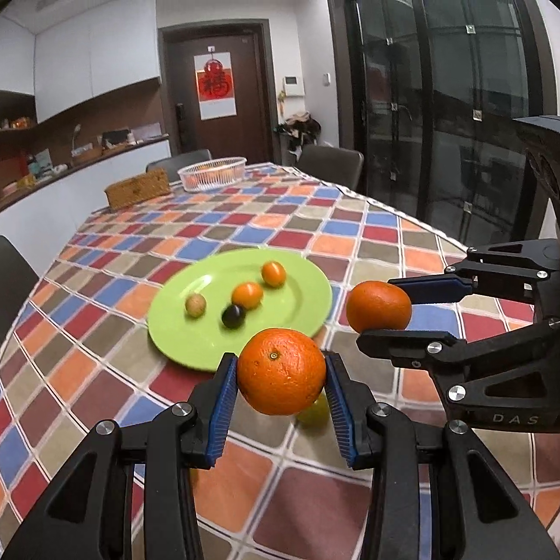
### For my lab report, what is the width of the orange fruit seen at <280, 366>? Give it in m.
0.038

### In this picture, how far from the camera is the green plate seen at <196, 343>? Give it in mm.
264

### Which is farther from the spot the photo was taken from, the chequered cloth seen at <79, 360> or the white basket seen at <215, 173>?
white basket

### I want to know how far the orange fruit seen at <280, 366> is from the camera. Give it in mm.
102

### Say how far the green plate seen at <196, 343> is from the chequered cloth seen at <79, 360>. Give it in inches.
6.8

